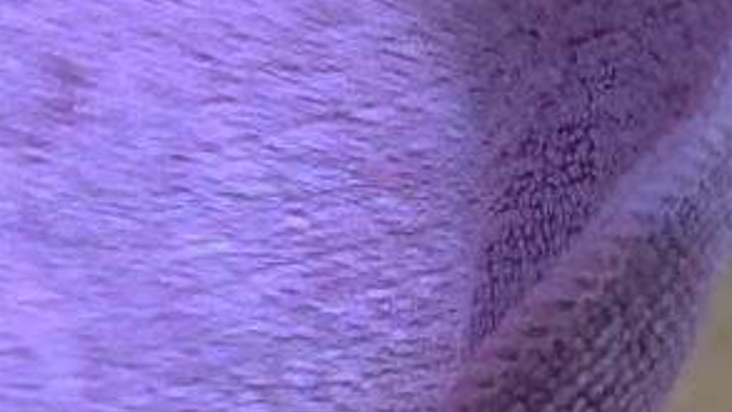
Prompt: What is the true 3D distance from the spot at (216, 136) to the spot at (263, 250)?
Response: 2.1 cm

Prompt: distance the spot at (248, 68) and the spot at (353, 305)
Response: 4.4 cm

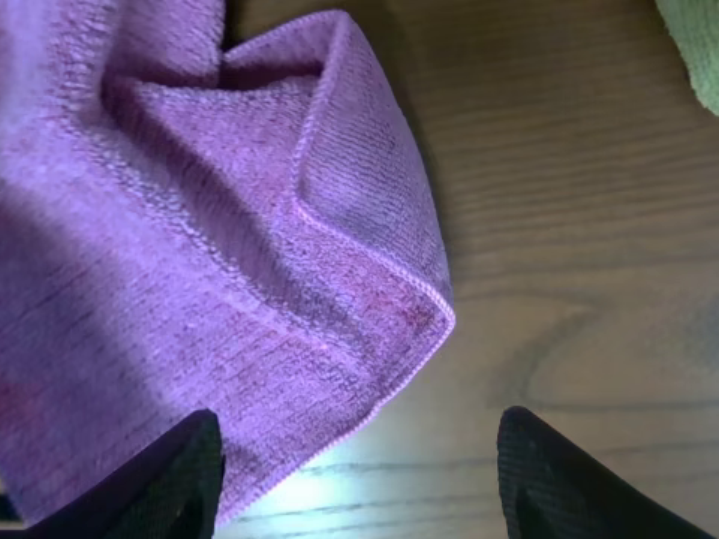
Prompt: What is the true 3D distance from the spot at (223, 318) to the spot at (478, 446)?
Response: 13.1 cm

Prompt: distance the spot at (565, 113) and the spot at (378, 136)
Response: 8.5 cm

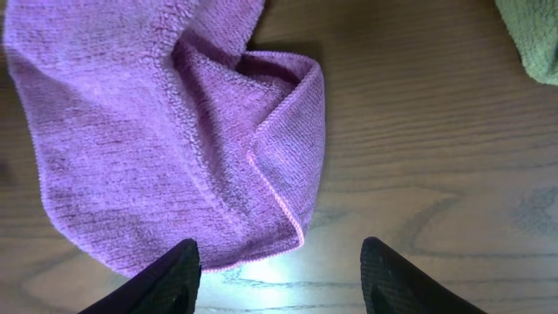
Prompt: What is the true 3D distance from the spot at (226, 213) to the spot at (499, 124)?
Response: 20.4 cm

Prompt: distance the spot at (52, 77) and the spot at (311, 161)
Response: 19.3 cm

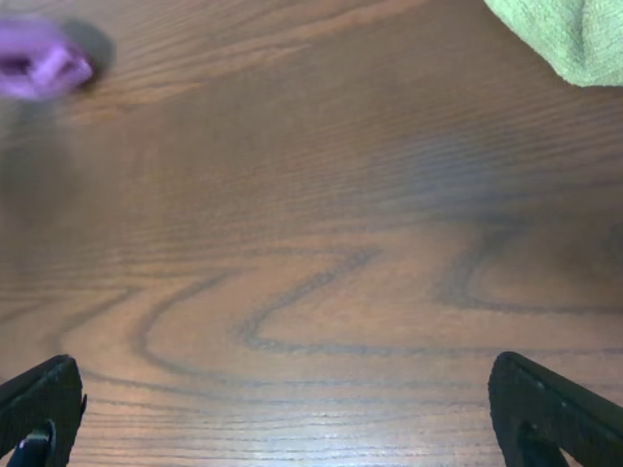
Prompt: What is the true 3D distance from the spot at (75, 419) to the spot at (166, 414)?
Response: 22.8 cm

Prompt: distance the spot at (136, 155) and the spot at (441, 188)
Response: 26.7 cm

